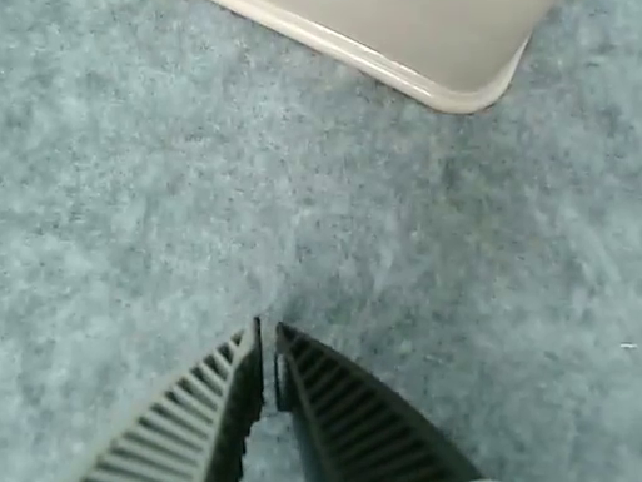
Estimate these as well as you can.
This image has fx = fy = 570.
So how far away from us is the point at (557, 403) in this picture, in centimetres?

15.7

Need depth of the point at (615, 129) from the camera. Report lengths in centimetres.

17.1

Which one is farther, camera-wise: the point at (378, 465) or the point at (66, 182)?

point at (66, 182)

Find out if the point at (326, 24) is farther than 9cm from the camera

yes

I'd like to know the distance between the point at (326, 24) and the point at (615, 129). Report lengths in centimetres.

9.1

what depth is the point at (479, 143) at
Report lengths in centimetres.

16.8

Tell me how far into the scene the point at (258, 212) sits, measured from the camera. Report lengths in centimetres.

16.0

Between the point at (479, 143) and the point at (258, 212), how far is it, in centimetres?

6.8

